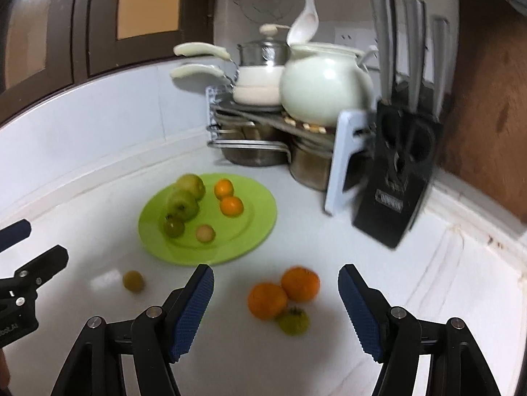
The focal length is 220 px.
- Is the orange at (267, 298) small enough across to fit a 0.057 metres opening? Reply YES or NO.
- YES
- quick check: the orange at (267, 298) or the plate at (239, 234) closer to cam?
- the orange
